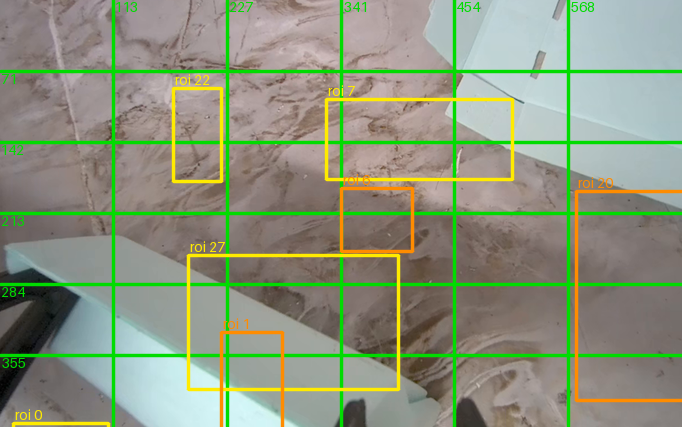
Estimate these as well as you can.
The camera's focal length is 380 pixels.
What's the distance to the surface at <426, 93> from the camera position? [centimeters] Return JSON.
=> {"value_cm": 26.4}
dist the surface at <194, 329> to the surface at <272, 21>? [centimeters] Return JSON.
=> {"value_cm": 26.3}
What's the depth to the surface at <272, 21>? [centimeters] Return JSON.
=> {"value_cm": 32.8}
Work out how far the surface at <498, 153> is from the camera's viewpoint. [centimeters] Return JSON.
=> {"value_cm": 23.6}
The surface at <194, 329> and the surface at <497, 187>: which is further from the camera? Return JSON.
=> {"value": "surface at <497, 187>"}
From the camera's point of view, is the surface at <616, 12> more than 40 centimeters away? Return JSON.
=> {"value": false}
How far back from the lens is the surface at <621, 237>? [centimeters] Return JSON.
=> {"value_cm": 19.9}
